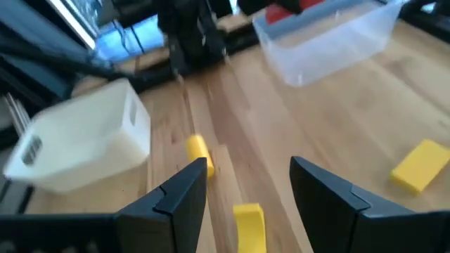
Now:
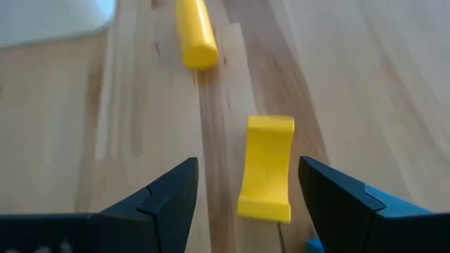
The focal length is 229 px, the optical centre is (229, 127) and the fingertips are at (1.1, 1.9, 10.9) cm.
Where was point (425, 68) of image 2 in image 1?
[344, 154]
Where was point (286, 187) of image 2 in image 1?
[264, 248]
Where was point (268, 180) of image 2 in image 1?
[254, 244]
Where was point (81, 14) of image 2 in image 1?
[131, 156]
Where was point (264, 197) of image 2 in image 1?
out of view
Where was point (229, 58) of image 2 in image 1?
[221, 167]
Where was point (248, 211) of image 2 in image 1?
out of view
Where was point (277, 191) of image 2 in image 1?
[258, 251]
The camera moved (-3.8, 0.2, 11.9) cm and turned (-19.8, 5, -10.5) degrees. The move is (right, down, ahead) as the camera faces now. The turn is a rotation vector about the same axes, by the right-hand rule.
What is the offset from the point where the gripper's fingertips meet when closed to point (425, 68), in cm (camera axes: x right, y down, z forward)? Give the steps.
In image 1: (344, 154)
Lens distortion: small
Without the rotation = (344, 154) rotated by (19.8, -5, 10.5) degrees = (321, 93)
Parallax in x = 321 − 425 = -104 px
Pixels from centre = 321 − 229 = 92 px
Depth = (focal length × move right − pixels from centre × move ahead) / parallax = (229 × (-3.8) − 92 × 11.9) / (-104) = (-870.2 − 1094.8) / (-104) = -1965 / (-104) = 18.9 cm
Right of the camera ≈ 16.4 cm
Down from the camera ≈ -4.9 cm
Offset = (right, down, depth) − fingertips = (16.4, -4.9, 18.9) − (1.1, 1.9, 10.9) = (15.3, -6.8, 8.0) cm
Between the fingers? no
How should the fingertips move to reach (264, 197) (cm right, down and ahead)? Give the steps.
In image 1: out of view, so can't triangulate
Depth by eye ≈ 13.3 cm
Right of the camera = (x − centre x) × depth / focal length = (264 − 229) × 13.3 / 229 = 2.0 cm
Down from the camera = (y − centre y) × depth / focal length = (197 − 127) × 13.3 / 229 = 4.1 cm
Offset = (right, down, depth) − fingertips = (2.0, 4.1, 13.3) − (1.1, 1.9, 10.9) = (0.9, 2.2, 2.4) cm
Between the fingers? no
